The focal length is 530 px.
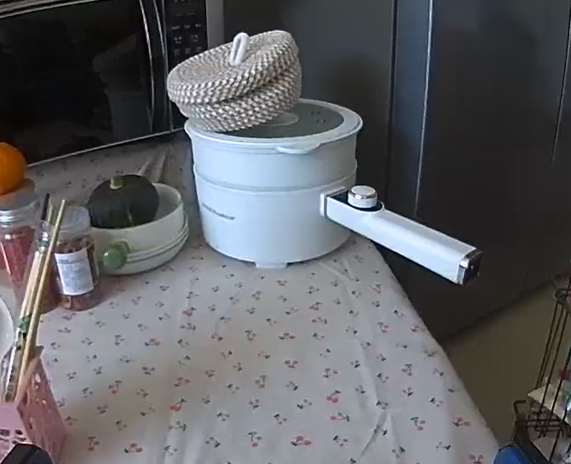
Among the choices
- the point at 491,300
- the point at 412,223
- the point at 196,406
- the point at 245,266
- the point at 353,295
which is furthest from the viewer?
the point at 491,300

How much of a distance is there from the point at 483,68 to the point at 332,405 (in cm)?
56.8

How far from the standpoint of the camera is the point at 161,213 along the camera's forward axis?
0.72 meters

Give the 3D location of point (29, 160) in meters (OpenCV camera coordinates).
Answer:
(-0.395, -0.120, 0.746)

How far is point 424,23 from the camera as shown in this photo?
670 millimetres

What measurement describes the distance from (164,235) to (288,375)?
10.47 inches

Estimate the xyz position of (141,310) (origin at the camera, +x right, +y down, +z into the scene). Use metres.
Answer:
(-0.175, 0.093, 0.616)

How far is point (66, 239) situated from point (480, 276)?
0.75m

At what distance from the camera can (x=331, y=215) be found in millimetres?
654

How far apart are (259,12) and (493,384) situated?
2.797 feet

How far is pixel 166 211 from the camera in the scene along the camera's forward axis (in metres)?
0.72

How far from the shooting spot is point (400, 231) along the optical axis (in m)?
0.58

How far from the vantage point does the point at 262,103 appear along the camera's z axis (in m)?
0.61

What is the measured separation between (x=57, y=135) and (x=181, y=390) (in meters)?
0.48

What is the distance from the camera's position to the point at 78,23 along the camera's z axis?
2.310ft

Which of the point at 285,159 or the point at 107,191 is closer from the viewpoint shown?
the point at 285,159

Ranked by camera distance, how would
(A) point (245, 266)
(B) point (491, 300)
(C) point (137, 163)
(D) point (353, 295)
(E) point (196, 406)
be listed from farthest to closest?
(B) point (491, 300) > (C) point (137, 163) > (A) point (245, 266) > (D) point (353, 295) > (E) point (196, 406)

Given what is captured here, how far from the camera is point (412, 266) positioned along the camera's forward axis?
2.774 ft

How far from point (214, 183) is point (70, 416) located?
33.9 cm

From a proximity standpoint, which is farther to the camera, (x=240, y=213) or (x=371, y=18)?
(x=371, y=18)

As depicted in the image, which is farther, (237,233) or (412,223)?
(237,233)

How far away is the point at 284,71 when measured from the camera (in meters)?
0.61

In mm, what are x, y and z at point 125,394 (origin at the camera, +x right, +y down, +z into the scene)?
(-160, 160, 489)
